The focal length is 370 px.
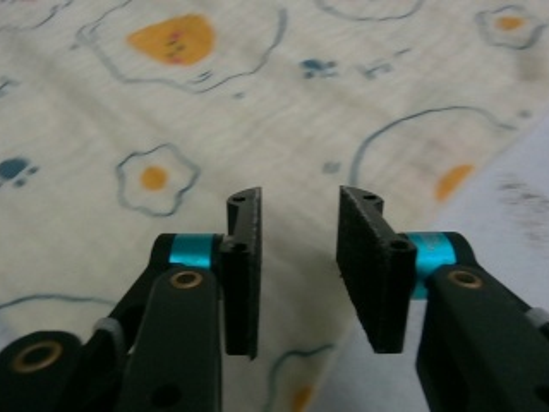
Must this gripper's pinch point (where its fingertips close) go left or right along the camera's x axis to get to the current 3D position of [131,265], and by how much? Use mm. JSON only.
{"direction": "left", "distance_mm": 49}

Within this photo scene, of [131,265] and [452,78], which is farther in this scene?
[452,78]

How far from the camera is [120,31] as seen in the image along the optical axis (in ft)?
0.553

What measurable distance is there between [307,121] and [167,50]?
0.238 ft

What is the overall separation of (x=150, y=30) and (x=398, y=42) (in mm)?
113

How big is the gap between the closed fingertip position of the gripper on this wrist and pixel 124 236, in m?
0.054

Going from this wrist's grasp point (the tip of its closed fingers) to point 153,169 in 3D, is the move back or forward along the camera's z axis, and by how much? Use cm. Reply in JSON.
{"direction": "forward", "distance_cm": 1.8}

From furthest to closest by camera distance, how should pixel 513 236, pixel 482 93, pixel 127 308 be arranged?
pixel 482 93
pixel 513 236
pixel 127 308

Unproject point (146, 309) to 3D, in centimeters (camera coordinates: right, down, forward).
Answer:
(-2.1, 1.7, 6.0)

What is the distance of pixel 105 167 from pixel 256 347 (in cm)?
8.6

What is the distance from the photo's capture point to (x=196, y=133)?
0.140m

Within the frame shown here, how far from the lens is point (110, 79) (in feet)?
0.502

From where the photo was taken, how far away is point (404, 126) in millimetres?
144

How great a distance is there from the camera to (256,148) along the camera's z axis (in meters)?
0.137

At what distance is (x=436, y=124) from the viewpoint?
145 mm

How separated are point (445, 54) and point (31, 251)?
0.179 m

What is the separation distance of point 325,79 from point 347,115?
2.1 centimetres

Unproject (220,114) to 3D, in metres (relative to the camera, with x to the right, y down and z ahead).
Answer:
(-0.021, -0.036, 0.145)

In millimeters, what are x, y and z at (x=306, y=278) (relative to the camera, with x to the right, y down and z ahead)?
(9, 22, 113)

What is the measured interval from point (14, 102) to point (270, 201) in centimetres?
11.3

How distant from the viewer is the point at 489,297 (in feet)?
0.204

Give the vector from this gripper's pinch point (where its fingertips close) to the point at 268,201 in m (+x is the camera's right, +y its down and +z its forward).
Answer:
(-0.007, -0.008, 0.013)

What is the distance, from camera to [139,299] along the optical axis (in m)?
0.070

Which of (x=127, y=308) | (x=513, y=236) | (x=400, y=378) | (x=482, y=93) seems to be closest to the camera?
(x=127, y=308)

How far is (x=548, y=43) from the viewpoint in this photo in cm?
16.9

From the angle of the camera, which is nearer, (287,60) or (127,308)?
(127,308)

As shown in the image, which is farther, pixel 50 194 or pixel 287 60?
pixel 287 60
